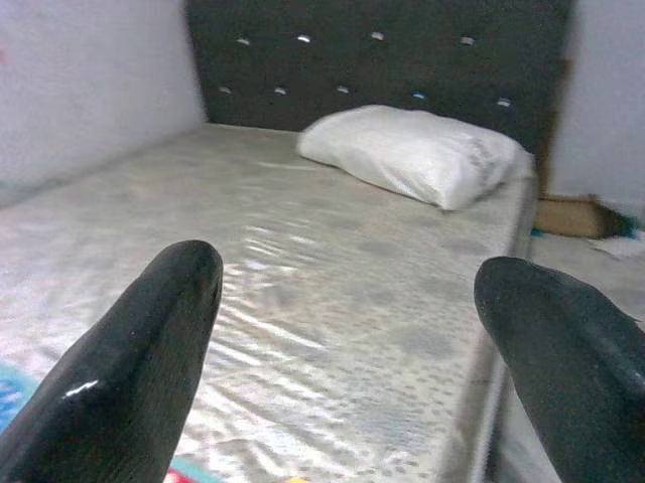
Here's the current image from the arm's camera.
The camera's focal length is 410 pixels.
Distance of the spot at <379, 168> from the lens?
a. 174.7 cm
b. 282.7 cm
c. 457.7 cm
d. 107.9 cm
d
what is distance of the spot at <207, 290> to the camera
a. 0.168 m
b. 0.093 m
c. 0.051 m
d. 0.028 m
b
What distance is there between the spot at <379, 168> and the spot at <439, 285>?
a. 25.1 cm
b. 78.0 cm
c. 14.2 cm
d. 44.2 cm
d
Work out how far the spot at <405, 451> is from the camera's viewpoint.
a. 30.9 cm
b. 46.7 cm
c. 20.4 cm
b
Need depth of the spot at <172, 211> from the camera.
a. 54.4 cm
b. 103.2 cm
b
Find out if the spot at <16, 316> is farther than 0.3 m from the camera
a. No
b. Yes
b
